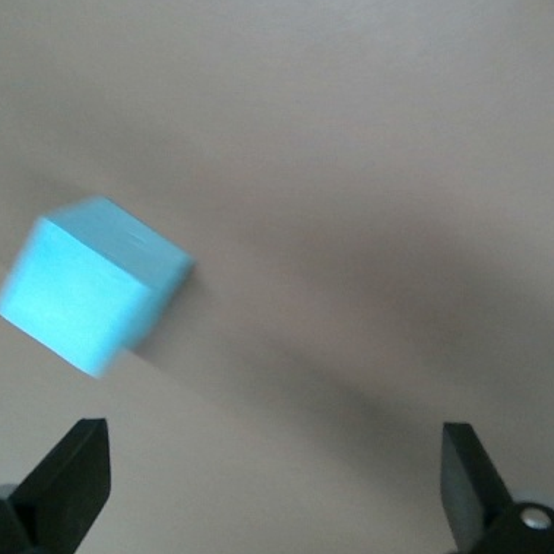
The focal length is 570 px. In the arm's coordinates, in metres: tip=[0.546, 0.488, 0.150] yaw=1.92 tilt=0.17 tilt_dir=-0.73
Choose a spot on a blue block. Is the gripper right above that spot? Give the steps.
Blue block: at (95, 277)
Spot straight below the gripper: (338, 281)
Gap right in the picture ≈ -0.112 m
Gap up in the picture ≈ 0.016 m
Picture right, in the arm's axes = (cos(yaw), sin(yaw)) = (cos(1.92), sin(1.92)) = (-0.342, 0.940)
Picture up, in the arm's axes = (-sin(yaw), cos(yaw)) = (-0.940, -0.342)
Move = gap right × picture right + gap up × picture up = -0.112 × (-0.342, 0.940) + 0.016 × (-0.940, -0.342) = (0.023, -0.111) m
New position = tip + move = (0.546, 0.488) + (0.023, -0.111) = (0.569, 0.377) m
Length of the move = √(0.023² + (-0.111)²) = 0.113 m
Lined up (within 0.02 m)? 0.113 ≥ 0.02, so no
